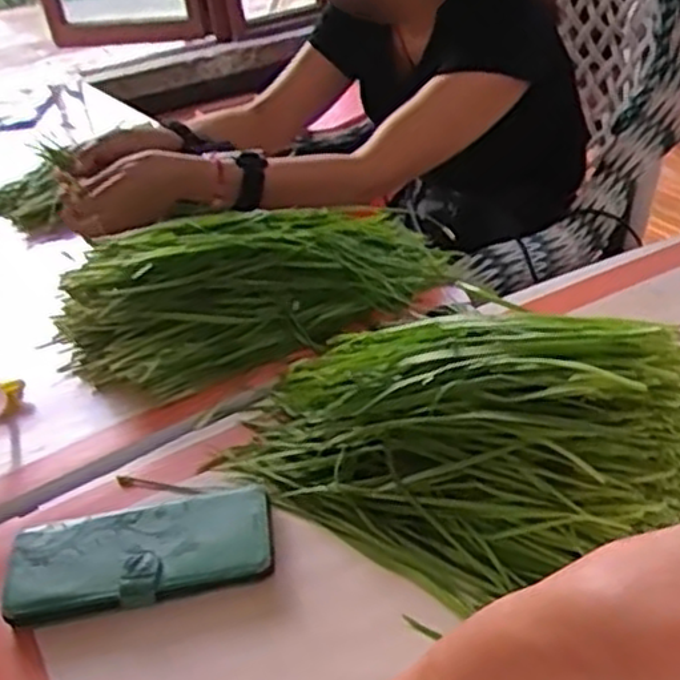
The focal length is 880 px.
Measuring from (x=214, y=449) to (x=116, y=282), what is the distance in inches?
7.38

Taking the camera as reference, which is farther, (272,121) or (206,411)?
(272,121)

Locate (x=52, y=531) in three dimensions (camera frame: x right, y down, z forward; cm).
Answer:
(-18.7, 12.5, 57.7)

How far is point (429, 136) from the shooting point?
103.1 cm

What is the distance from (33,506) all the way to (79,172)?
42.8 cm

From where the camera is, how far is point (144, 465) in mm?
640

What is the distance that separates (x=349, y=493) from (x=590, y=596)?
0.351 metres

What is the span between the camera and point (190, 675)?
50.4 cm

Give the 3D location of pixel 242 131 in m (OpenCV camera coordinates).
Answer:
(-0.128, -0.276, 1.185)

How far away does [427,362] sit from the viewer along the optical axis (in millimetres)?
546

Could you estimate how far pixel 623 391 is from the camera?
447 mm

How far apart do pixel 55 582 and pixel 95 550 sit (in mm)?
31

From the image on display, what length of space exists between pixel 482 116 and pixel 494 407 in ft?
2.052

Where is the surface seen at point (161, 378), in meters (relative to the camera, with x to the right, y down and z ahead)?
(-0.140, 0.031, 0.697)

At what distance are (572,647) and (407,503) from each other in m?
0.319

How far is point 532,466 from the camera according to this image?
0.490 metres

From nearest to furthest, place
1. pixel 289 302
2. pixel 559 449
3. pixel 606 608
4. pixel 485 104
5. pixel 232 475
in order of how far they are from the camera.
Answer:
pixel 606 608 → pixel 559 449 → pixel 232 475 → pixel 289 302 → pixel 485 104

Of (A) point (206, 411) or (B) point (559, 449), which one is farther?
(A) point (206, 411)

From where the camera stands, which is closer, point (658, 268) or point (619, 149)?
point (658, 268)

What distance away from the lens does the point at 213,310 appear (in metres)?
0.742

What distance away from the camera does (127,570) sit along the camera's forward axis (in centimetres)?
53.2

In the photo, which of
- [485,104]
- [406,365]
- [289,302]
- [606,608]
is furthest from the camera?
[485,104]

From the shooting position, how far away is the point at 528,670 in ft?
0.745
